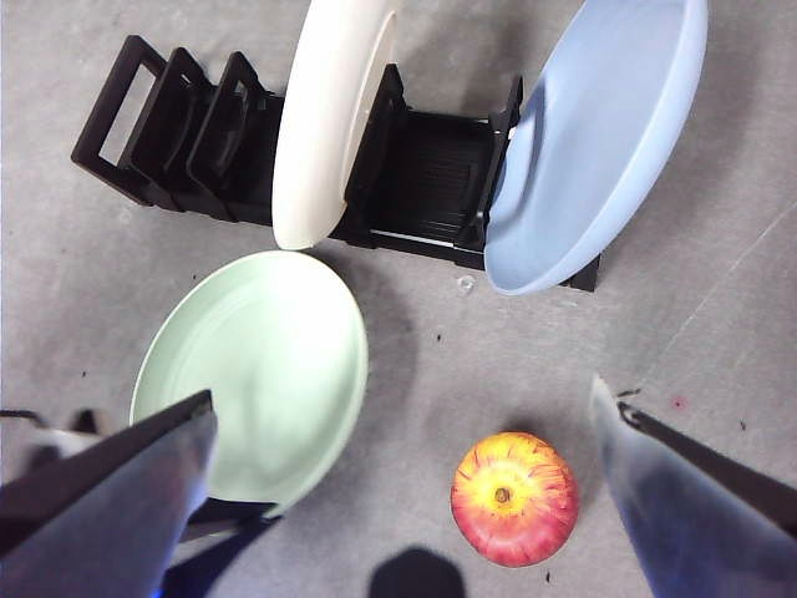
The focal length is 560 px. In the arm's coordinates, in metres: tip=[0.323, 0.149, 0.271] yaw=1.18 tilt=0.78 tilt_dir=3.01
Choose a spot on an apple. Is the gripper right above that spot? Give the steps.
Apple: at (513, 500)
Going straight down, the gripper lands at: (487, 471)
Offset right in the image ~ 0.012 m
Offset up in the image ~ -0.014 m
Image right, in the arm's axes = (cos(yaw), sin(yaw)) = (cos(1.18), sin(1.18)) = (0.381, 0.925)
Image up, in the arm's axes = (-sin(yaw), cos(yaw)) = (-0.925, 0.381)
Move = offset right * image right + offset up * image up = 0.012 * (0.381, 0.925) + (-0.014) * (-0.925, 0.381) = (0.018, 0.006) m
New position = tip + move = (0.323, 0.149) + (0.018, 0.006) = (0.341, 0.155) m
Distance to move = sqrt(0.018**2 + 0.006**2) = 0.019 m
Lined up (within 0.02 m)? 0.019 < 0.02, so yes
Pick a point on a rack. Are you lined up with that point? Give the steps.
Rack: at (424, 163)
Going straight down, the gripper lands at: (487, 471)
Offset right in the image ~ -0.044 m
Offset up in the image ~ 0.234 m
Image right, in the arm's axes = (cos(yaw), sin(yaw)) = (cos(1.18), sin(1.18)) = (0.381, 0.925)
Image up, in the arm's axes = (-sin(yaw), cos(yaw)) = (-0.925, 0.381)
Move = offset right * image right + offset up * image up = -0.044 * (0.381, 0.925) + 0.234 * (-0.925, 0.381) = (-0.233, 0.048) m
New position = tip + move = (0.323, 0.149) + (-0.233, 0.048) = (0.090, 0.197) m
Distance to move = sqrt((-0.233)**2 + 0.048**2) = 0.238 m
Lined up (within 0.02 m)? 0.238 >= 0.02, so no
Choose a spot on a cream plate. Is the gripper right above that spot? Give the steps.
Cream plate: at (326, 118)
Going straight down, the gripper lands at: (487, 471)
Offset right in the image ~ -0.062 m
Offset up in the image ~ 0.159 m
Image right, in the arm's axes = (cos(yaw), sin(yaw)) = (cos(1.18), sin(1.18)) = (0.381, 0.925)
Image up, in the arm's axes = (-sin(yaw), cos(yaw)) = (-0.925, 0.381)
Move = offset right * image right + offset up * image up = -0.062 * (0.381, 0.925) + 0.159 * (-0.925, 0.381) = (-0.171, 0.003) m
New position = tip + move = (0.323, 0.149) + (-0.171, 0.003) = (0.152, 0.152) m
Distance to move = sqrt((-0.171)**2 + 0.003**2) = 0.171 m
Lined up (within 0.02 m)? 0.171 >= 0.02, so no
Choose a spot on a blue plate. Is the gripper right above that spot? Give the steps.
Blue plate: at (598, 138)
Going straight down, the gripper lands at: (487, 471)
Offset right in the image ~ 0.072 m
Offset up in the image ~ 0.174 m
Image right, in the arm's axes = (cos(yaw), sin(yaw)) = (cos(1.18), sin(1.18)) = (0.381, 0.925)
Image up, in the arm's axes = (-sin(yaw), cos(yaw)) = (-0.925, 0.381)
Move = offset right * image right + offset up * image up = 0.072 * (0.381, 0.925) + 0.174 * (-0.925, 0.381) = (-0.134, 0.133) m
New position = tip + move = (0.323, 0.149) + (-0.134, 0.133) = (0.189, 0.282) m
Distance to move = sqrt((-0.134)**2 + 0.133**2) = 0.189 m
Lined up (within 0.02 m)? 0.189 >= 0.02, so no
